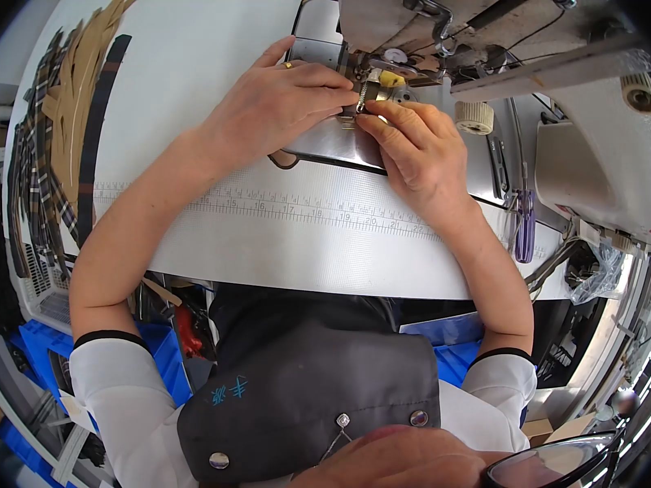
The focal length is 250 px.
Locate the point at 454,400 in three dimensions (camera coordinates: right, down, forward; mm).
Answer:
(120, 143, 174)

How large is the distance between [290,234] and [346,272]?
2.58 inches

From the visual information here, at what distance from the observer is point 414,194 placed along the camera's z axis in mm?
188

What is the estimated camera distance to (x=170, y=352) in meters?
0.470

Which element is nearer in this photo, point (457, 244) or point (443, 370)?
point (457, 244)

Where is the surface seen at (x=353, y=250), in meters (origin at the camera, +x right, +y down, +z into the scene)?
(0.026, 0.007, 0.236)

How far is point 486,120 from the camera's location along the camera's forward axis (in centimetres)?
8.6

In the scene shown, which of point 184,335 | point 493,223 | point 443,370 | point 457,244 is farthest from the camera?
point 184,335

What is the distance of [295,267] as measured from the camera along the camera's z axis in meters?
0.232

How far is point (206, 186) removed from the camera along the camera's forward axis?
16.9 centimetres

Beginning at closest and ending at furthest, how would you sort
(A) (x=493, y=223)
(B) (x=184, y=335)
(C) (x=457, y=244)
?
1. (C) (x=457, y=244)
2. (A) (x=493, y=223)
3. (B) (x=184, y=335)

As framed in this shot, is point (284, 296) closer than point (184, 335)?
Yes

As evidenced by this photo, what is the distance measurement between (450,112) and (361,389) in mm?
277

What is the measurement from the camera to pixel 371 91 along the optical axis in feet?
0.634

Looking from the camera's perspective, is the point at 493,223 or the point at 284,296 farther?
the point at 284,296

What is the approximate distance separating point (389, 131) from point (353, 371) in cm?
19.2

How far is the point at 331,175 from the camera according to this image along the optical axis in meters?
0.215

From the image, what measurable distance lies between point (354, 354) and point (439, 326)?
0.543 meters

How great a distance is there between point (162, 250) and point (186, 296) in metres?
0.751

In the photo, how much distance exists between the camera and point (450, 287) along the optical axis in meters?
0.263

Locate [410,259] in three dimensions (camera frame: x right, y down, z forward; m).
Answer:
(0.087, 0.015, 0.246)

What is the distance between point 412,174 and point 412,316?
1179 millimetres

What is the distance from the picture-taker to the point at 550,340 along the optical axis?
51.23 inches
